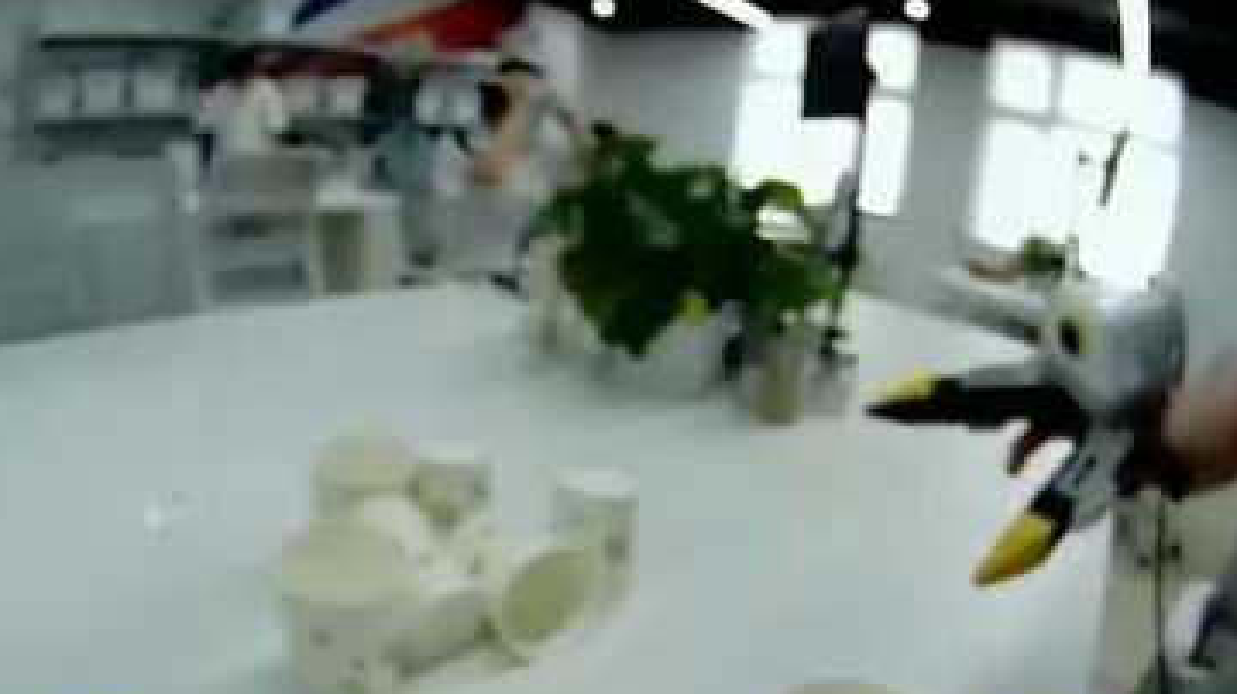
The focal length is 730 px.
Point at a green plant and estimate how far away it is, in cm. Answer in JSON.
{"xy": [661, 238], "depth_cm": 75.6}
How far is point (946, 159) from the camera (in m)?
4.468
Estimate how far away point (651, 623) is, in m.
0.456
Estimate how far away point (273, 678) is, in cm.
36.8
